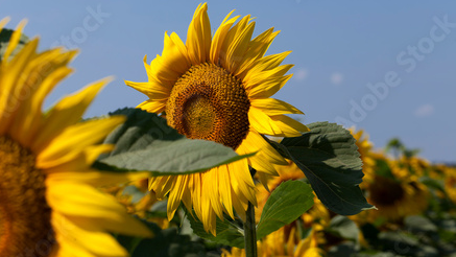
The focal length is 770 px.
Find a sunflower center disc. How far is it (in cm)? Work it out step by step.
Pixel: (209, 106)
Opposite edges: (175, 83), (247, 132)
Size in the image = √((247 - 175)² + (132 - 83)²) = 87 px
Real size ≈ 10.6 cm
Distance from the camera = focal length × real size / size in the image = 770 × 10.6 / 87 = 93.8 cm
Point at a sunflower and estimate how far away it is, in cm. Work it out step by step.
Pixel: (220, 110)
Opposite edges: (206, 5), (214, 233)
Size in the image = √((214 - 206)² + (233 - 5)²) = 228 px
Real size ≈ 27.0 cm
Distance from the camera = focal length × real size / size in the image = 770 × 27.0 / 228 = 91.2 cm
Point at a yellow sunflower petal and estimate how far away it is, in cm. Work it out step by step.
Pixel: (74, 138)
Opposite edges: (37, 162), (124, 116)
Size in the image = √((124 - 37)² + (162 - 116)²) = 98 px
Real size ≈ 7.1 cm
Distance from the camera = focal length × real size / size in the image = 770 × 7.1 / 98 = 55.8 cm
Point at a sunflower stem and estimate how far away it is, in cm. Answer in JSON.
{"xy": [250, 243], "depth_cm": 82.2}
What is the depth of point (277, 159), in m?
0.846
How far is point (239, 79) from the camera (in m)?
0.927
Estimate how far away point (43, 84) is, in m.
0.560
